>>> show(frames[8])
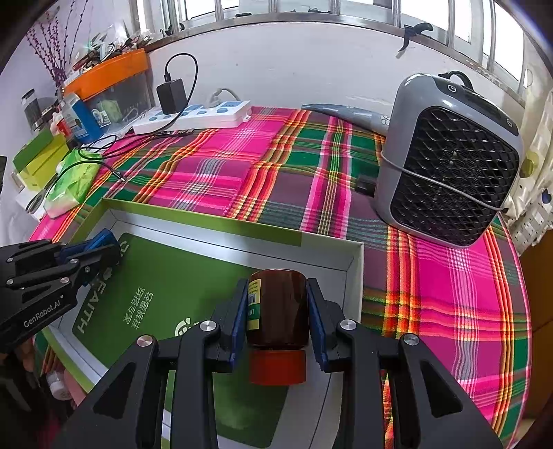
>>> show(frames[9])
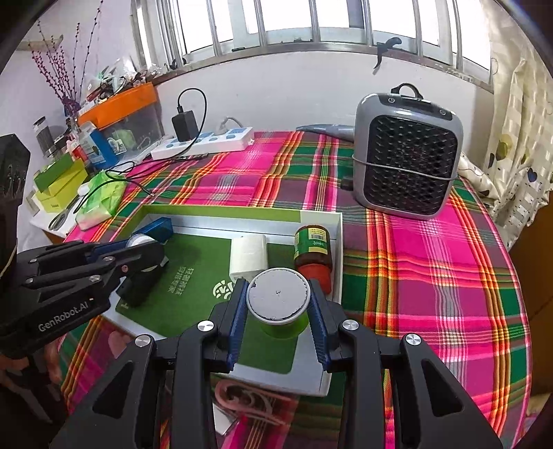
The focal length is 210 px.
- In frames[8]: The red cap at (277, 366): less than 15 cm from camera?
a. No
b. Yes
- b
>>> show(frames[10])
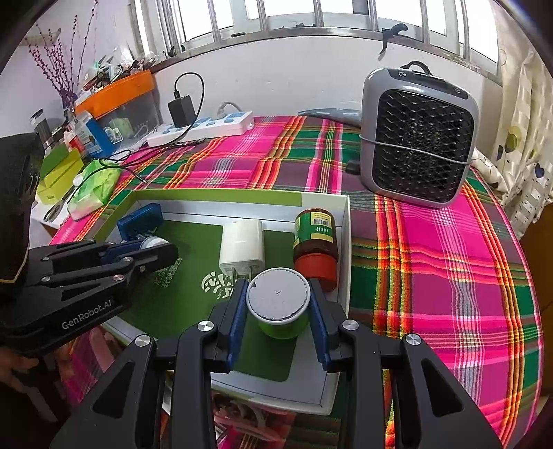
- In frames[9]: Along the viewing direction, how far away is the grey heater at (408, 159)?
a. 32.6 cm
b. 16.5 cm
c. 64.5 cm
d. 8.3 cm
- b
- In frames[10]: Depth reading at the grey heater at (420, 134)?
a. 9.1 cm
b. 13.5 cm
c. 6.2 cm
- b
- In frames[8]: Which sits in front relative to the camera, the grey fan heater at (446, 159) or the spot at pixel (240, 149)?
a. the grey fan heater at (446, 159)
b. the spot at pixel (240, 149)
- a
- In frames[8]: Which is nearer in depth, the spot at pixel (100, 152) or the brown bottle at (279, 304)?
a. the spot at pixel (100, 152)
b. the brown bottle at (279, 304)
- b
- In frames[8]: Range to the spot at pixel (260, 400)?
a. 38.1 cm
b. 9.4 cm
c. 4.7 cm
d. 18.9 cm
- b
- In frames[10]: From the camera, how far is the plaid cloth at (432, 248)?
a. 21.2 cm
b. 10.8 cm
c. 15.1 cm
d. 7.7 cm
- c
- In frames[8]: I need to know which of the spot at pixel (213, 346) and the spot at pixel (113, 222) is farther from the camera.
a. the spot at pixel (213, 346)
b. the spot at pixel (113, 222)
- b
